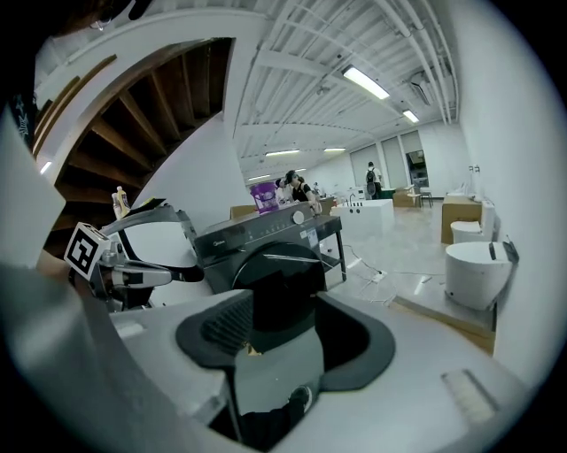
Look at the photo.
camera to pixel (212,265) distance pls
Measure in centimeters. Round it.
Pixel (212,265) sits about 52cm away.
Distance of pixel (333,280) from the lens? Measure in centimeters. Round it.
Its depth is about 164cm.
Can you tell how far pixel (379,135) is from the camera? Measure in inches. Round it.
About 149in.
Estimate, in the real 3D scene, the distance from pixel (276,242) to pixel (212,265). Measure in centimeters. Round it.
About 31cm.
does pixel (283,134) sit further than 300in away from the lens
No
